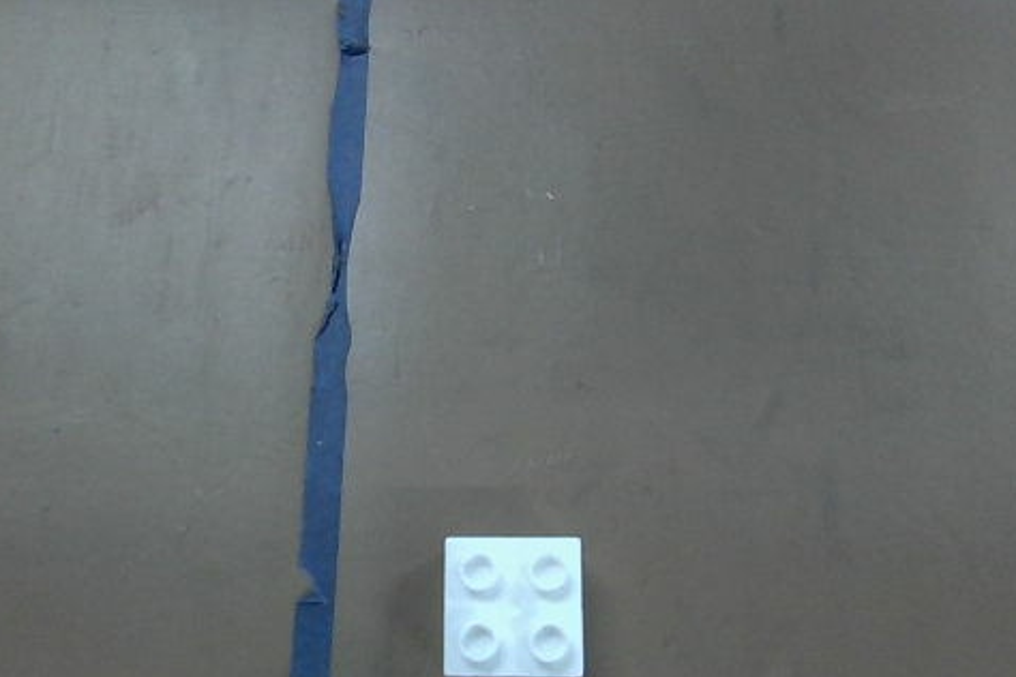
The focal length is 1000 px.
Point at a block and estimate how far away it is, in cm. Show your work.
Location: (515, 590)
Edges: (444, 608), (581, 608)
Apparent size = 581 - 444 = 137 px
Actual size ≈ 3.1 cm
Distance = focal length × actual size / apparent size = 1000 × 3.1 / 137 = 22.6 cm
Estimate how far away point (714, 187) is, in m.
0.27
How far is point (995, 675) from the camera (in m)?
0.24
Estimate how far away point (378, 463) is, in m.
0.26
